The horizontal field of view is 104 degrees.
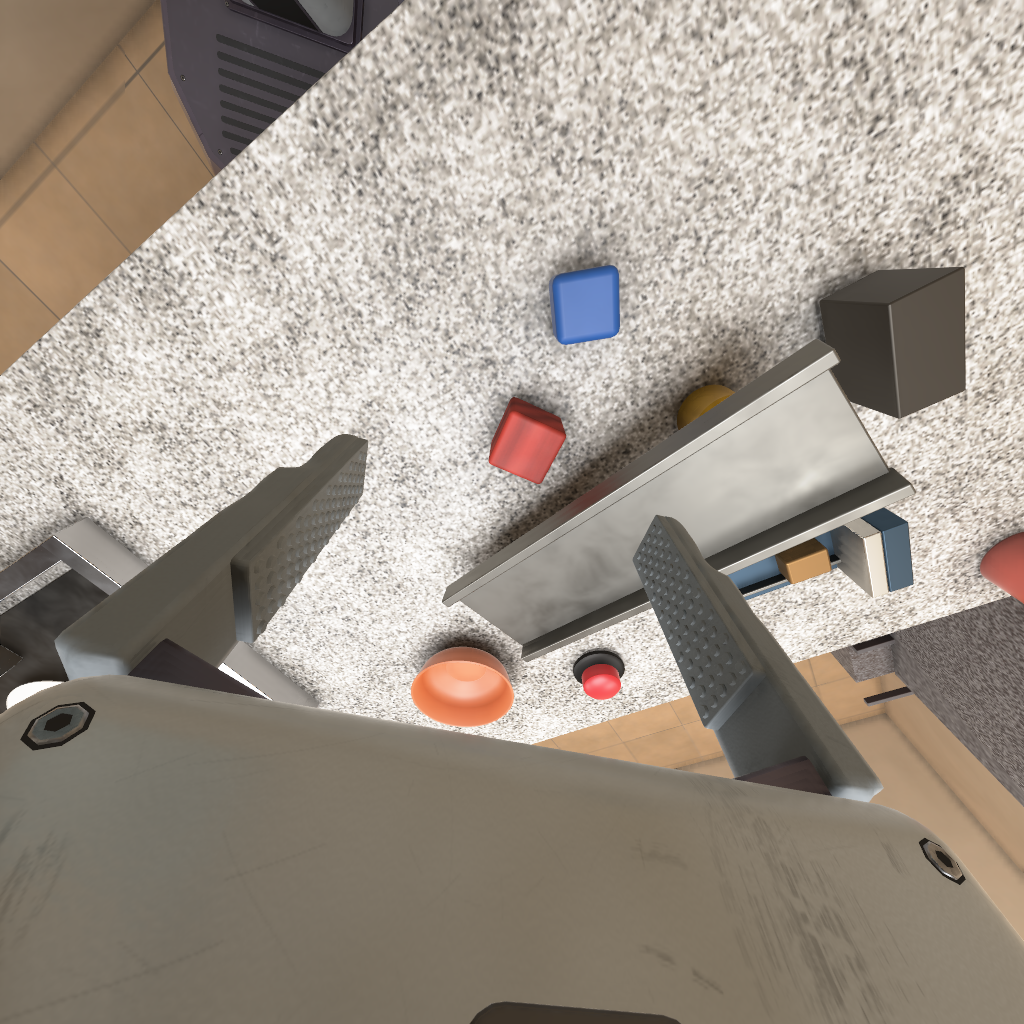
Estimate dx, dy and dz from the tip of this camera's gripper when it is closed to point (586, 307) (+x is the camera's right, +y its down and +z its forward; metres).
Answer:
(0.062, -0.167, 0.184)

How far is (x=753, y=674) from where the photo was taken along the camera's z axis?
3.45 inches

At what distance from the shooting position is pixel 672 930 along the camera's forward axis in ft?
0.114

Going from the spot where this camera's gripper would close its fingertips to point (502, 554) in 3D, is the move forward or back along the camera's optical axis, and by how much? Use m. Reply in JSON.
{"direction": "forward", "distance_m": 0.276}

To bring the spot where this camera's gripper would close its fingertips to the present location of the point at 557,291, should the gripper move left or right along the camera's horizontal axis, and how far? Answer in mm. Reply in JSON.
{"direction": "right", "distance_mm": 38}

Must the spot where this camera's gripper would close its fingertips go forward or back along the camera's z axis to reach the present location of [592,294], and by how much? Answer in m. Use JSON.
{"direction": "forward", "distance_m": 0.179}

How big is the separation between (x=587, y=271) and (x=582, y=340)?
0.168 ft

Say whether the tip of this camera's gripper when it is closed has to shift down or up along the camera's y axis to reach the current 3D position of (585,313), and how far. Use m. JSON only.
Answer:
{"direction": "up", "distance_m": 0.163}

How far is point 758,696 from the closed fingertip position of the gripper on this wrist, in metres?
0.091

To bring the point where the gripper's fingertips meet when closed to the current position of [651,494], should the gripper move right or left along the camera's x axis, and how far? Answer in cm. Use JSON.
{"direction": "right", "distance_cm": 12.5}

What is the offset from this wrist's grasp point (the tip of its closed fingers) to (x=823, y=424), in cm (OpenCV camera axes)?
(23.3, -6.3, 15.2)

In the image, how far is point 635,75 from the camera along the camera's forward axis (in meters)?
0.302

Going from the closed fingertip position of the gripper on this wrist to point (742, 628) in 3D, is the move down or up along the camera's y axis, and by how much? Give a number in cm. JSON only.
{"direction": "down", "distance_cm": 3.1}

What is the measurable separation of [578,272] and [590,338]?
5.1 centimetres

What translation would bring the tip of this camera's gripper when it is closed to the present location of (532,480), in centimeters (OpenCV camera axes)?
(2.1, -2.9, 25.8)

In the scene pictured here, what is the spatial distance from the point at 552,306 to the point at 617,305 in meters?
0.056

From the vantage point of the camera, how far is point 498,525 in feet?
1.643

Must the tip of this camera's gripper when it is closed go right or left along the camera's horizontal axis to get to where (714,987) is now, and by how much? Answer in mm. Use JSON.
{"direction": "right", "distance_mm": 17}

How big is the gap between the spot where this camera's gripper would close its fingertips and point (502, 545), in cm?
37.3

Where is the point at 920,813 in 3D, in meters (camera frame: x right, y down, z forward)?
(1.741, 1.285, 1.702)
